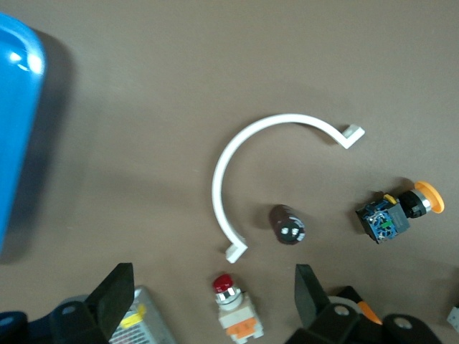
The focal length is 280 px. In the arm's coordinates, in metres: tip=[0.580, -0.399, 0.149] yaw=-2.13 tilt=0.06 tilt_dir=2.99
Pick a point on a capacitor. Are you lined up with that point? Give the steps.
Capacitor: pixel (287, 226)
Going straight down, the gripper lands at: (219, 216)
Offset right in the picture: about 0.067 m
Offset up in the picture: about -0.004 m
Picture right, in the arm's axes = (cos(yaw), sin(yaw)) = (cos(-2.13), sin(-2.13)) = (-0.531, -0.848)
Picture up, in the arm's axes = (-sin(yaw), cos(yaw)) = (0.848, -0.531)
Move = offset right * picture right + offset up * picture up = 0.067 * (-0.531, -0.848) + (-0.004) * (0.848, -0.531) = (-0.039, -0.055) m
Goal = tip + move = (0.580, -0.399) + (-0.039, -0.055) = (0.541, -0.454) m
Length of the move = sqrt((-0.039)^2 + (-0.055)^2) = 0.067 m
Lined up (within 0.02 m)? 0.067 >= 0.02, so no
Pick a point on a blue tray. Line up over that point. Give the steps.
Blue tray: pixel (23, 60)
Going straight down, the gripper lands at: (219, 216)
Offset right in the picture: about -0.197 m
Offset up in the picture: about 0.166 m
Picture right, in the arm's axes = (cos(yaw), sin(yaw)) = (cos(-2.13), sin(-2.13)) = (-0.531, -0.848)
Picture up, in the arm's axes = (-sin(yaw), cos(yaw)) = (0.848, -0.531)
Move = offset right * picture right + offset up * picture up = -0.197 * (-0.531, -0.848) + 0.166 * (0.848, -0.531) = (0.245, 0.079) m
Goal = tip + move = (0.580, -0.399) + (0.245, 0.079) = (0.825, -0.320) m
Length of the move = sqrt(0.245^2 + 0.079^2) = 0.257 m
Lined up to begin with (within 0.02 m)? 0.257 >= 0.02, so no
